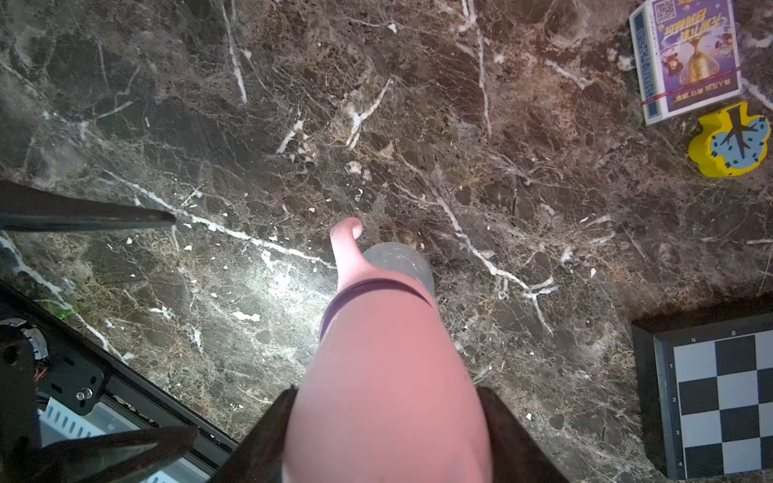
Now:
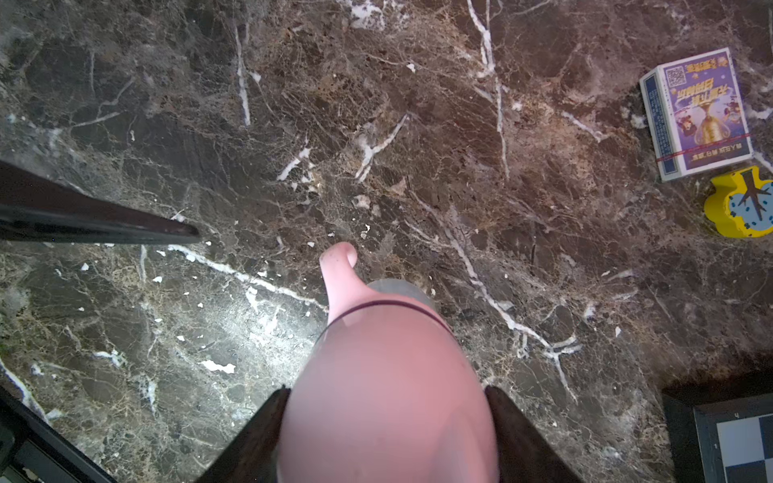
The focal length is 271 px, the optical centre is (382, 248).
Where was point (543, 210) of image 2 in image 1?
[524, 163]
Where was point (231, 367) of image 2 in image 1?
[256, 316]
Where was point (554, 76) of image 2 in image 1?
[538, 22]
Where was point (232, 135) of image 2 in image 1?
[232, 113]
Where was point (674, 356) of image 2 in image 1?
[645, 291]
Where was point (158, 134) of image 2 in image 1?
[168, 119]
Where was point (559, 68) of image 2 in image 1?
[544, 12]
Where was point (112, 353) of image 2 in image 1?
[162, 309]
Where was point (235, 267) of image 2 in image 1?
[250, 233]
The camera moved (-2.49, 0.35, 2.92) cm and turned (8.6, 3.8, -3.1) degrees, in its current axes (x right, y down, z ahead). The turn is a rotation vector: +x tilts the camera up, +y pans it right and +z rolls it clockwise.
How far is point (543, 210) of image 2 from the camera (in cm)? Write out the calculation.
Match in image 1: (524, 163)
Lens distortion: small
With the camera's turn undone = (524, 163) rotated by (-8.6, -3.8, 3.1) degrees = (501, 215)
Shift in x = 501 − 543 = -42 px
Pixels from centre = 501 − 382 = 119 px
Depth = (focal length × move right − pixels from centre × move ahead) ÷ shift = (271 × (-2.49) − 119 × 2.92) ÷ (-42) = (-674.79 − 347.48) ÷ (-42) = -1022.27 ÷ (-42) = 24.3 cm
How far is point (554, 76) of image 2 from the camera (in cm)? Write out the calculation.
Match in image 1: (538, 22)
Lens distortion: small, but non-square pixels can throw off triangulation
Estimated depth ≈ 24.4 cm
